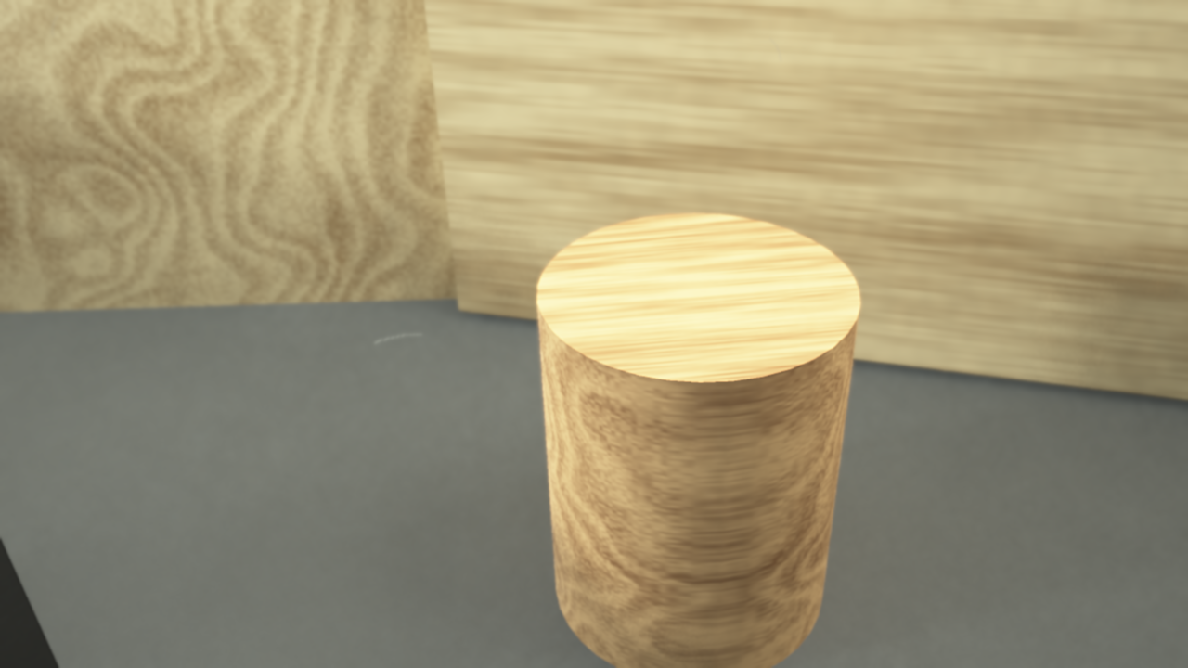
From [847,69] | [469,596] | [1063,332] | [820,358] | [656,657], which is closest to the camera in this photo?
[820,358]

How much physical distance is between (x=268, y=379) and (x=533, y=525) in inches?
3.63

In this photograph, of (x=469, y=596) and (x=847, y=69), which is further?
(x=847, y=69)

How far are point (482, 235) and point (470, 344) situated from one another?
0.030 metres

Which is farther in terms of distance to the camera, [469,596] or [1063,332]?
[1063,332]

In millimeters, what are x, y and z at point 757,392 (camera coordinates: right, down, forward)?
(25, 9, 166)

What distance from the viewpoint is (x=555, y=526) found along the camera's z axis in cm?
20.6

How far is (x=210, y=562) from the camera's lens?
23.2cm

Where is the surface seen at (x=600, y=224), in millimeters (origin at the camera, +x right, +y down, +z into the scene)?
(2, -28, 280)

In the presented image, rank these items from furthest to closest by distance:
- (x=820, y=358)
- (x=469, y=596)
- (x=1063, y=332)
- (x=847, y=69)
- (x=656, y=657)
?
1. (x=1063, y=332)
2. (x=847, y=69)
3. (x=469, y=596)
4. (x=656, y=657)
5. (x=820, y=358)

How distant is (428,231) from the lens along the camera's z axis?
1.004 ft

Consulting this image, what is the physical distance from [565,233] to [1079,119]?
0.409 feet

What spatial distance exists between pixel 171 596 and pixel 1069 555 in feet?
0.612

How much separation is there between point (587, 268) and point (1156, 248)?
140mm

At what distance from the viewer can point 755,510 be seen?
0.179m

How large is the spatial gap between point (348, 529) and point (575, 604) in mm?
60

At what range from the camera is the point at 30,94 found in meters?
0.282

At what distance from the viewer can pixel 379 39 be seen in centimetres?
27.6

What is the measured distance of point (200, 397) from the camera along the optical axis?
11.07 inches

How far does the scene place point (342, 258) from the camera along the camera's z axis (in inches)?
12.23

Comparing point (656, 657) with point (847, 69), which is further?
point (847, 69)

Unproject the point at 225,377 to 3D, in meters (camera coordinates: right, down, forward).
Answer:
(-0.098, 0.011, 0.289)

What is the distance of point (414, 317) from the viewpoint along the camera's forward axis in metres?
0.310
